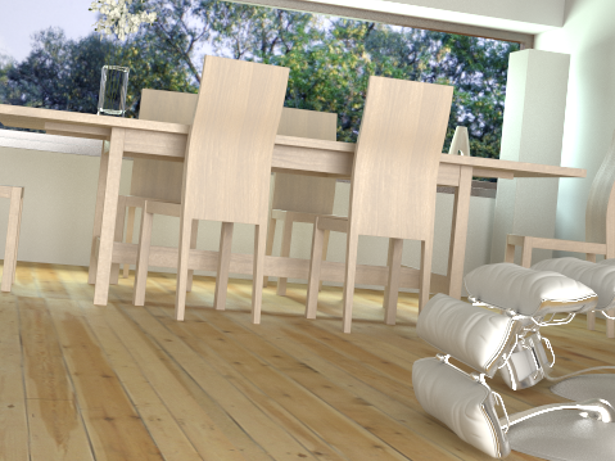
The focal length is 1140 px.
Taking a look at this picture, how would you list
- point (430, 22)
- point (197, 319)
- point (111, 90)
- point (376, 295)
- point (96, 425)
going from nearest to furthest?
point (96, 425)
point (197, 319)
point (111, 90)
point (376, 295)
point (430, 22)

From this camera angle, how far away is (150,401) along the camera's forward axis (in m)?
2.66

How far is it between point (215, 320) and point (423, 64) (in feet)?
11.7

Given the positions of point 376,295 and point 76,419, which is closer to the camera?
point 76,419

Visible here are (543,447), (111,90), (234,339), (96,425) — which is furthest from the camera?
(111,90)

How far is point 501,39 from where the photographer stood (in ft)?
25.1

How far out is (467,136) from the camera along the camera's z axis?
731 centimetres

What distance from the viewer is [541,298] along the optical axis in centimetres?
236

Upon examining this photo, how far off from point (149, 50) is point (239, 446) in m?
5.09

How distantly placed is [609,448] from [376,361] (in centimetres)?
135

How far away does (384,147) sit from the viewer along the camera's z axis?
179 inches

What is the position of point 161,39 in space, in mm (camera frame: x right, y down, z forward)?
(-919, -1200, 7078)

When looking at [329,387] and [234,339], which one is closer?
[329,387]

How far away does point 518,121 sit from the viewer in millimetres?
6878

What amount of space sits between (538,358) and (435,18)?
4290 millimetres

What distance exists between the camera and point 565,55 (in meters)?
6.87

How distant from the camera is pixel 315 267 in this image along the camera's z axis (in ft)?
16.1

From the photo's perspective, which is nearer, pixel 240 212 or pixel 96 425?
pixel 96 425

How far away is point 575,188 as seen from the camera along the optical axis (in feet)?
22.9

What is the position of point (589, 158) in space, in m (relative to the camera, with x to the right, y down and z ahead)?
(1.70, -0.43, 6.86)

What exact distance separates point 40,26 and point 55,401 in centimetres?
475

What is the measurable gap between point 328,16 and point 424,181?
3.02 meters

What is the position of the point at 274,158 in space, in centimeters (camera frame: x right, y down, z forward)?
(-14, -30, 474)
